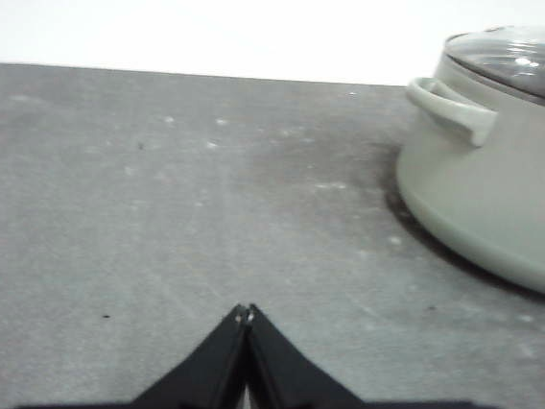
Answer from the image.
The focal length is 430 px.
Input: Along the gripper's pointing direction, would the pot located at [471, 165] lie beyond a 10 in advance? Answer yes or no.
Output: No.
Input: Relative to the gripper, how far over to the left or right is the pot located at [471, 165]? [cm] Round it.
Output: The left/right displacement of the pot located at [471, 165] relative to the tool tip is 15 cm right.
